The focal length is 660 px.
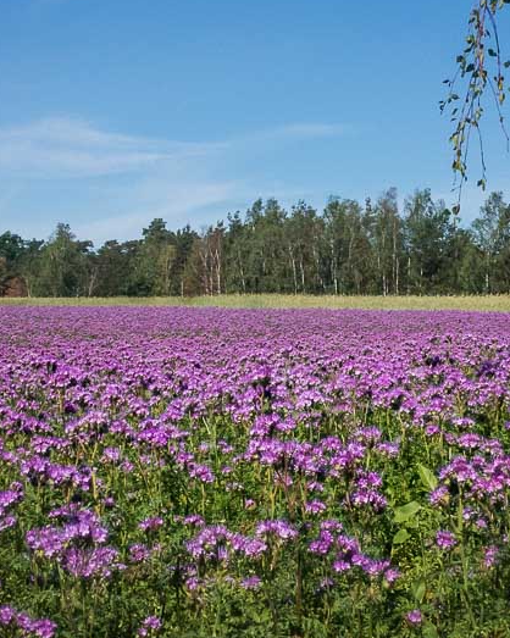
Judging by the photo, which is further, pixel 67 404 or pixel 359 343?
pixel 359 343

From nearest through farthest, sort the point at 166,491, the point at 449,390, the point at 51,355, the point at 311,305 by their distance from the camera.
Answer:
the point at 166,491 < the point at 449,390 < the point at 51,355 < the point at 311,305

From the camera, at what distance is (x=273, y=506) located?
595 cm

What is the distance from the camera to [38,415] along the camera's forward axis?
855 cm

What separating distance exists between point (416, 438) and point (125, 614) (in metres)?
5.25

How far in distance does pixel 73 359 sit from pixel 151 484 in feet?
17.8

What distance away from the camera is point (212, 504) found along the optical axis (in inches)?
249

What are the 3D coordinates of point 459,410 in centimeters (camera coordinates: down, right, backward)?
(102, 232, -757)

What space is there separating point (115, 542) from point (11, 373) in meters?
6.17

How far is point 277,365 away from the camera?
34.4ft

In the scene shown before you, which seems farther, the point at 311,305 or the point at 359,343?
the point at 311,305

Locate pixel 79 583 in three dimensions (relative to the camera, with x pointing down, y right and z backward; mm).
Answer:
(1378, -918, -3655)

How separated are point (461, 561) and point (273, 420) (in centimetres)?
231

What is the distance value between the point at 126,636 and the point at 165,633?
205mm

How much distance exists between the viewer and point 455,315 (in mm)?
27776

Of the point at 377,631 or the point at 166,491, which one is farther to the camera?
the point at 166,491

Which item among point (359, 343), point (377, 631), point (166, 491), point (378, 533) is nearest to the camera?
point (377, 631)

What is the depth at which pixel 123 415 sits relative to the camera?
7.85 m

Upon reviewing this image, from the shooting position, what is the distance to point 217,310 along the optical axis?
3685 centimetres

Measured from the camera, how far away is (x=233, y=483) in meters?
6.51

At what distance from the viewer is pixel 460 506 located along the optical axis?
5019 mm

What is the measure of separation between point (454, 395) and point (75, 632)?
5.76m

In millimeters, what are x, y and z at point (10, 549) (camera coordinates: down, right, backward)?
(1668, -1787, -5066)
